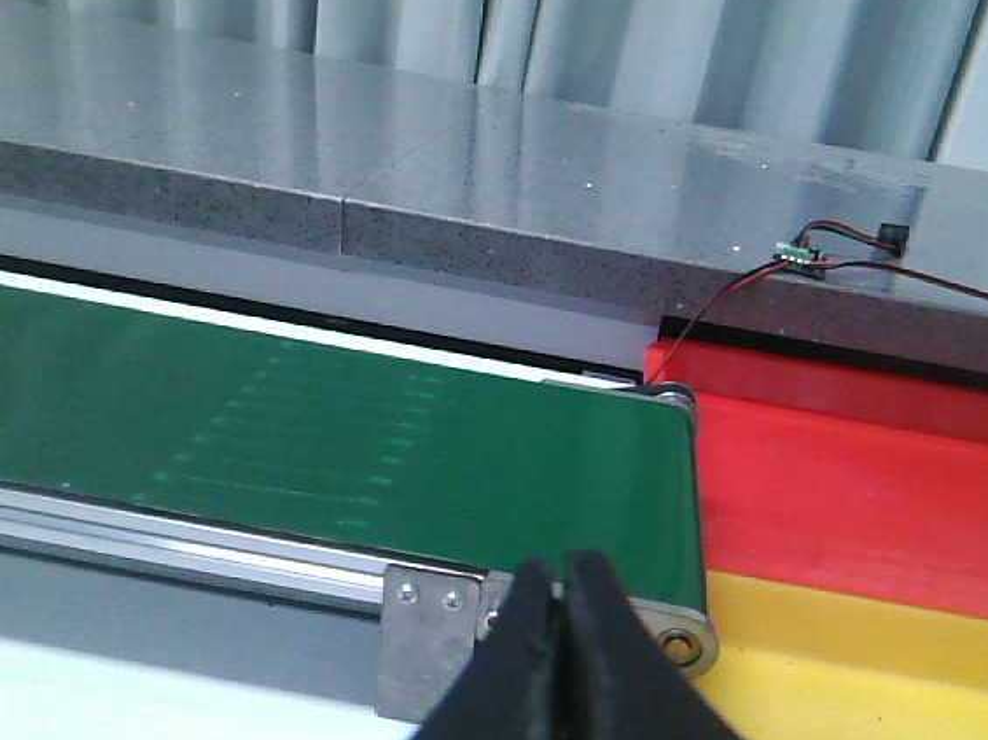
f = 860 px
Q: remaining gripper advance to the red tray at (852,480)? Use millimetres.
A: Looks like 372 mm.
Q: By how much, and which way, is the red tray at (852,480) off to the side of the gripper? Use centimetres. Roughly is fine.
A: Approximately 17 cm to the right.
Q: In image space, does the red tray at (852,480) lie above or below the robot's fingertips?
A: The red tray at (852,480) appears above the robot's fingertips in the photo.
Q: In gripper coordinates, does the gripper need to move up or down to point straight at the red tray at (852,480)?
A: Shift down.
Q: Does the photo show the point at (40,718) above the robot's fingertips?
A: No.
